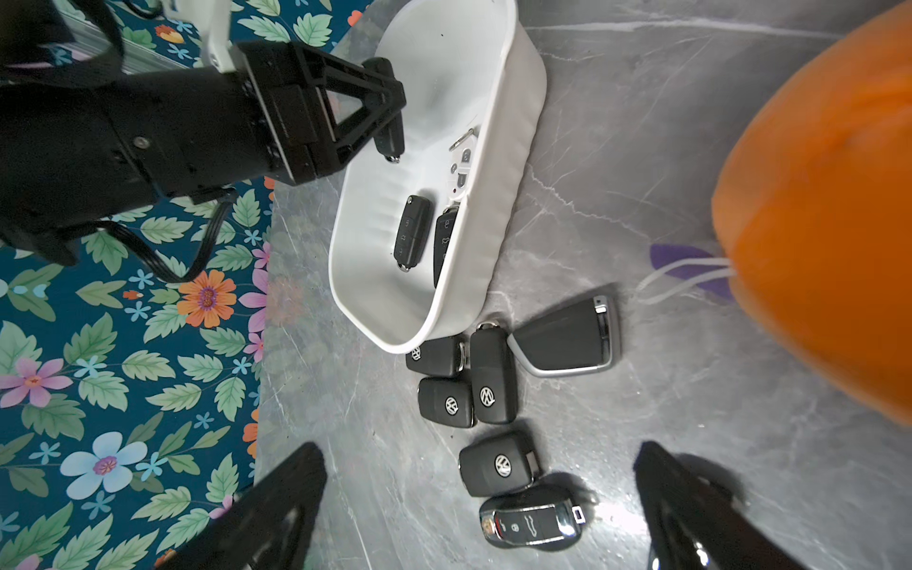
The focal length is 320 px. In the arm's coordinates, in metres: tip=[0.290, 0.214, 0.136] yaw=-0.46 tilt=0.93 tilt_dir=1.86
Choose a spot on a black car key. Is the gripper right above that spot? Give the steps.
Black car key: pixel (498, 464)
Spot straight below the gripper: (615, 399)
Offset right in the image ≈ -0.072 m
Offset up in the image ≈ -0.046 m
Image right, in the arm's axes = (cos(yaw), sin(yaw)) = (cos(-0.46), sin(-0.46)) = (0.896, -0.444)
Image up, in the arm's axes = (-sin(yaw), cos(yaw)) = (0.444, 0.896)
Move = offset right * image right + offset up * image up = -0.072 * (0.896, -0.444) + (-0.046) * (0.444, 0.896) = (-0.085, -0.009) m
Goal = tip + move = (0.290, 0.214) + (-0.085, -0.009) = (0.205, 0.205) m
Length of the move = sqrt((-0.085)^2 + (-0.009)^2) = 0.085 m
Lined up (within 0.02 m)? 0.085 >= 0.02, so no
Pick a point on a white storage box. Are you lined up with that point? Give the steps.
White storage box: pixel (463, 56)
Spot straight below the gripper: (615, 399)
Offset right in the image ≈ -0.094 m
Offset up in the image ≈ 0.249 m
Image right, in the arm's axes = (cos(yaw), sin(yaw)) = (cos(-0.46), sin(-0.46)) = (0.896, -0.444)
Image up, in the arm's axes = (-sin(yaw), cos(yaw)) = (0.444, 0.896)
Move = offset right * image right + offset up * image up = -0.094 * (0.896, -0.444) + 0.249 * (0.444, 0.896) = (0.026, 0.265) m
Goal = tip + move = (0.290, 0.214) + (0.026, 0.265) = (0.316, 0.479) m
Length of the move = sqrt(0.026^2 + 0.265^2) = 0.266 m
Lined up (within 0.02 m)? 0.266 >= 0.02, so no
